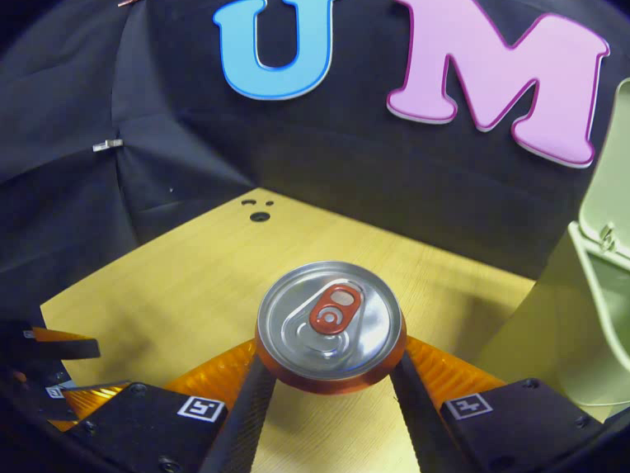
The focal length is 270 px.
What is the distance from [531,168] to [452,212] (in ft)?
0.63

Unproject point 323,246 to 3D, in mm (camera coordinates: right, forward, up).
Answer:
(19, 578, -25)

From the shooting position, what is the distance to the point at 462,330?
1.227 feet

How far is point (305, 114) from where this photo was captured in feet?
1.61

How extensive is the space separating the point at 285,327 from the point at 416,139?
1.423ft

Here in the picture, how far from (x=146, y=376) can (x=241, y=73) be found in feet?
2.14

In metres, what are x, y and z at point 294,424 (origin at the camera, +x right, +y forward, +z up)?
(-0.030, 0.254, -0.271)

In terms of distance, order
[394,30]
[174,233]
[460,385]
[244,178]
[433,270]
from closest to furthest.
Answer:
[460,385]
[394,30]
[433,270]
[174,233]
[244,178]

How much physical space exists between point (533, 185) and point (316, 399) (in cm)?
50.5

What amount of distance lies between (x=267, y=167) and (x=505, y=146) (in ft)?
1.87

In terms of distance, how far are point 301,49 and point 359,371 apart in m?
0.52

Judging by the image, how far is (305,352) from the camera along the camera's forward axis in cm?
8.0

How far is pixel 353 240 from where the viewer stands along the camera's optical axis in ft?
1.96

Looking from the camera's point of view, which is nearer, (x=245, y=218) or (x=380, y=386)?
(x=380, y=386)

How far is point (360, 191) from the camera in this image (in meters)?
0.57

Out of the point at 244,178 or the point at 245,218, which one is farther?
the point at 244,178

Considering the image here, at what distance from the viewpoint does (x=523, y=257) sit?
0.43 meters

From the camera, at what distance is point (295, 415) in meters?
0.27

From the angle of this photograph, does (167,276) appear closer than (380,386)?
No

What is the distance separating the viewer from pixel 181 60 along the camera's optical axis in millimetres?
466

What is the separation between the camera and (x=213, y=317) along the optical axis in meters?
0.40

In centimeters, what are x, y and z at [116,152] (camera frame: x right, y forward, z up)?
(-70.5, 69.0, 32.3)

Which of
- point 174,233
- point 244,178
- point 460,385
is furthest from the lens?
point 244,178
